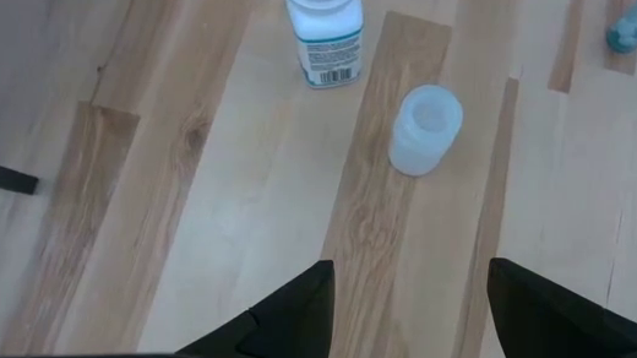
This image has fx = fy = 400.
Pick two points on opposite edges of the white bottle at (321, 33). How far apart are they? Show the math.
True size: about 3.3 cm
Opposite edges: (296, 36), (360, 31)
Size in pixels = sqrt((360 - 296)^2 + (36 - 31)^2) = 64 px
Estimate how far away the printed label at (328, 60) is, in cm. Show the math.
True size: about 3.5 cm
Opposite edges: (301, 65), (361, 56)
Size in pixels = sqrt((361 - 301)^2 + (65 - 56)^2) = 61 px
Distance from the camera = focal length * true size / size in pixels = 400 * 3.5 / 61 = 23.0 cm
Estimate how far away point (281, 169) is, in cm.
24.8
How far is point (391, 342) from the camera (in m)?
0.236
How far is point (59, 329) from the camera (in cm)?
22.5
